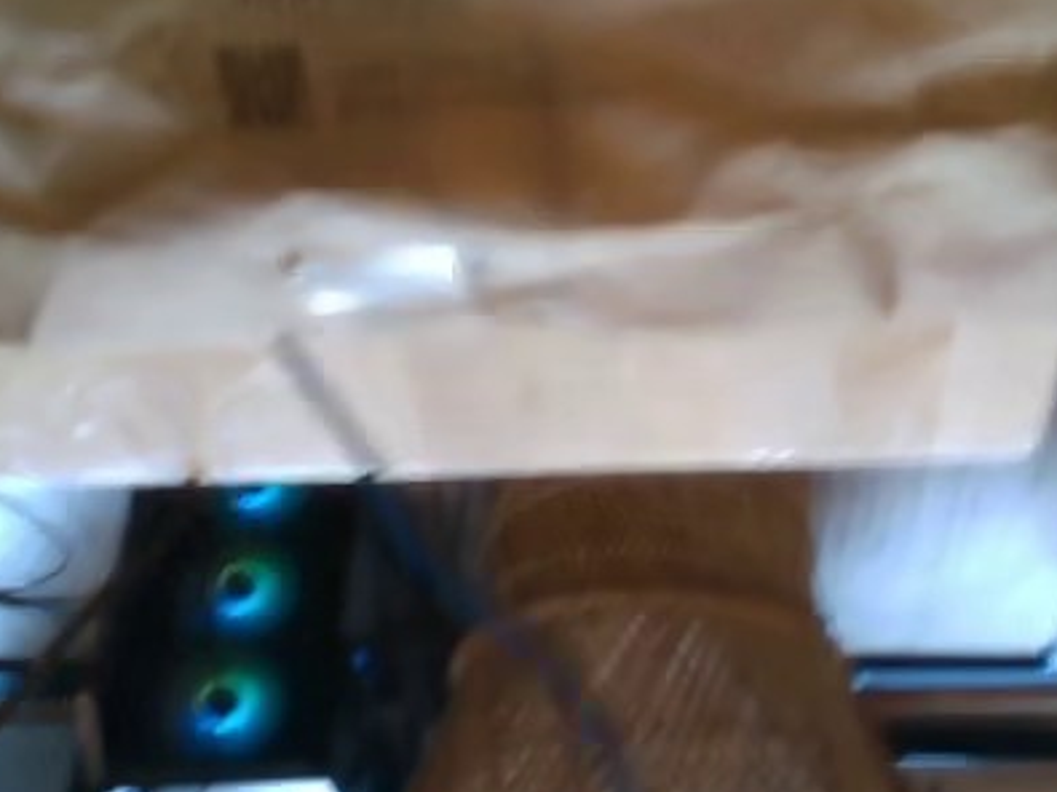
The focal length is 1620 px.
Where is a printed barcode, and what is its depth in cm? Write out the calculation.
Pixel: (263, 81)
Opposite edges: (220, 90), (305, 82)
Size in the image = sqrt((305 - 220)^2 + (90 - 82)^2) = 85 px
Physical size ≈ 2.3 cm
Depth = focal length * physical size / size in the image = 1620 * 2.3 / 85 = 43.8 cm
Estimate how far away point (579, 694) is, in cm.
157.1
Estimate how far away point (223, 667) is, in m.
1.789
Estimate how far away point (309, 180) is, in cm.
45.2
